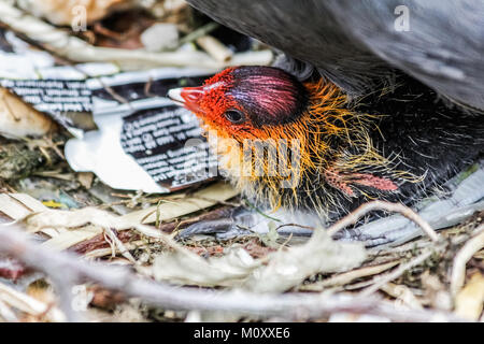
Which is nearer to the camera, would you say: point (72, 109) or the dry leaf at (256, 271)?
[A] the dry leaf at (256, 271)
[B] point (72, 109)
A
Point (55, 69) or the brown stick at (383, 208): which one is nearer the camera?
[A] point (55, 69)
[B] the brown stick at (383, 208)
B
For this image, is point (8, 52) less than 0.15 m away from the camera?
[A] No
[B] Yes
A
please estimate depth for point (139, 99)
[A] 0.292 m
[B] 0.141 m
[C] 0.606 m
A
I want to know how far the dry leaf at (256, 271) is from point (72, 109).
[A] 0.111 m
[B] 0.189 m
A
